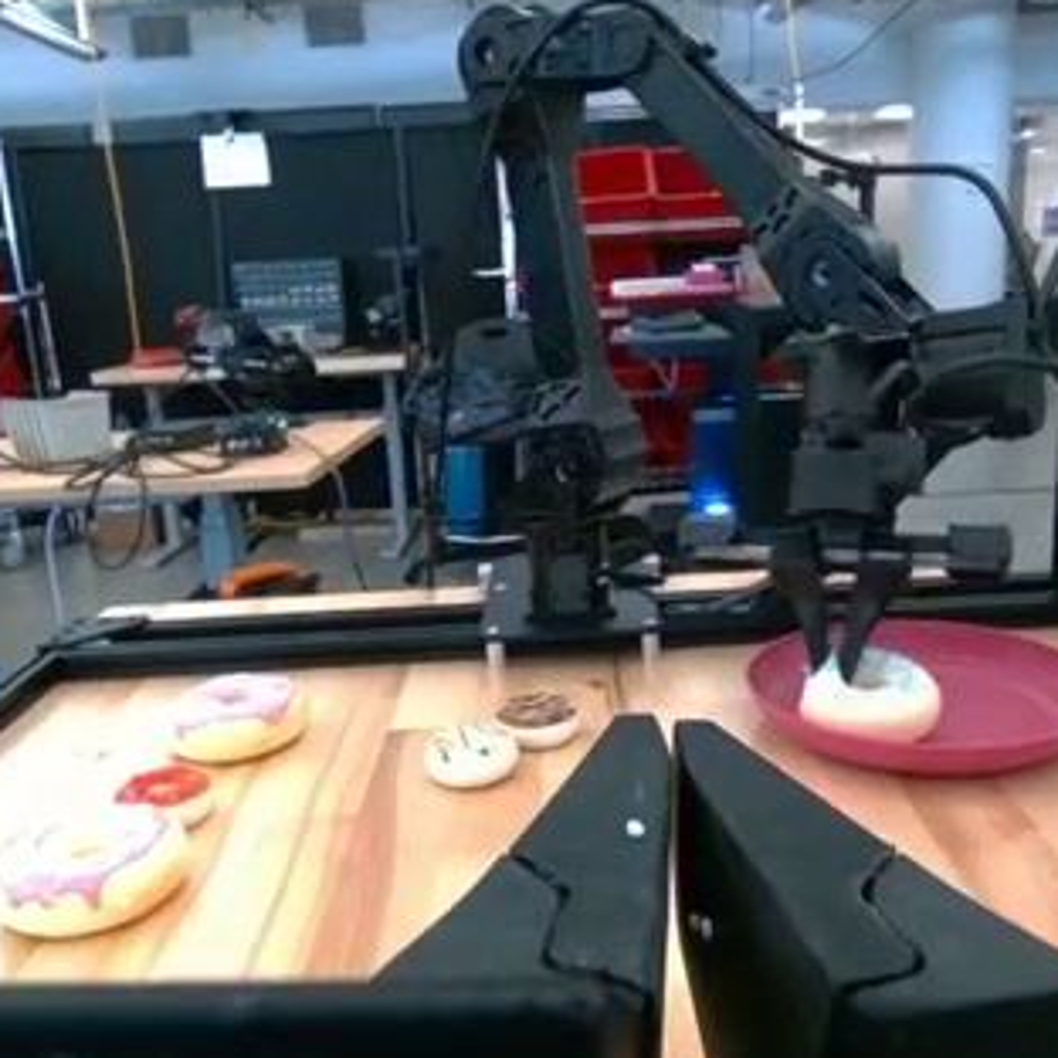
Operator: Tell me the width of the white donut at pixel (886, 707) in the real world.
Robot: 7.0 cm
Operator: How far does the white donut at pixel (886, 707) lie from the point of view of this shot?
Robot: 56.7 cm
